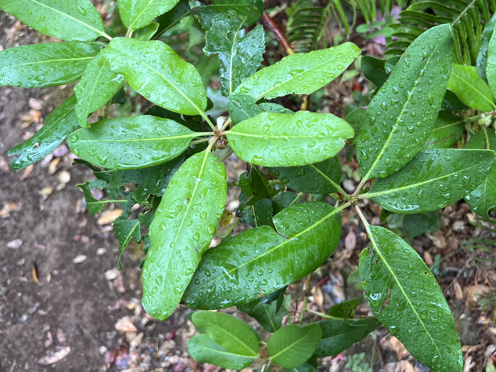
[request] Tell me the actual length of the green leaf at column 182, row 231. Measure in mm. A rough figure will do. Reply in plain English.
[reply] Best guess, 126 millimetres.
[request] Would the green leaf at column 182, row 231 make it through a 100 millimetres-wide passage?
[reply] Yes.
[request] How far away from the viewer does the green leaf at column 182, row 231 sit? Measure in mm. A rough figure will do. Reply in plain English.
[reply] The depth is 353 millimetres.
